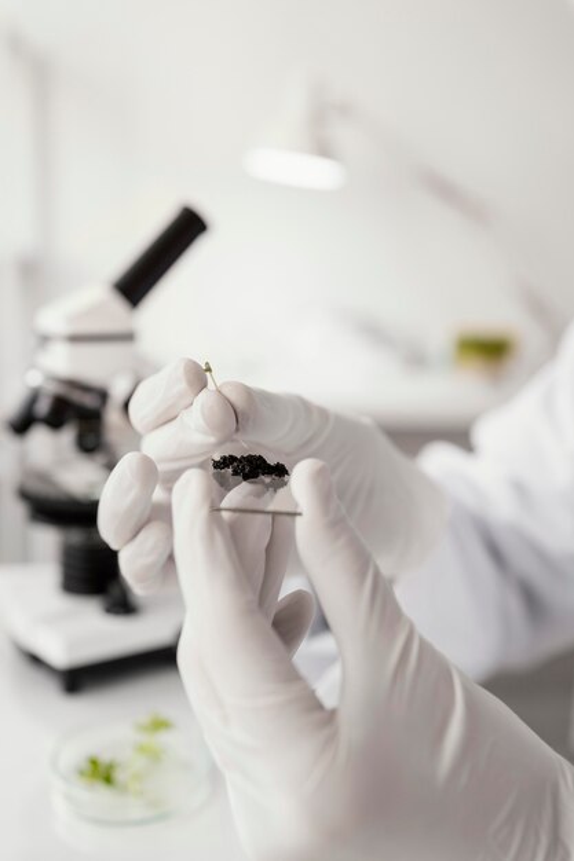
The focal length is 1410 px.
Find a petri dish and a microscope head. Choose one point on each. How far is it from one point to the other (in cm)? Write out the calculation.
Petri dish: at (135, 775), depth ~ 76.4 cm
Microscope head: at (94, 340), depth ~ 87.0 cm
Difference in the image plane ~ 24.5 cm
Depth difference = 87.0 - 76.4 = 10.6 cm
Straight-line distance = sqrt(difference in the image plane**2 + depth difference**2) = sqrt(24.5**2 + 10.6**2) = 26.7 cm
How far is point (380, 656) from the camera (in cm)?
54.3
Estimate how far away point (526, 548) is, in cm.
112.6
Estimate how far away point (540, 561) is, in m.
1.128
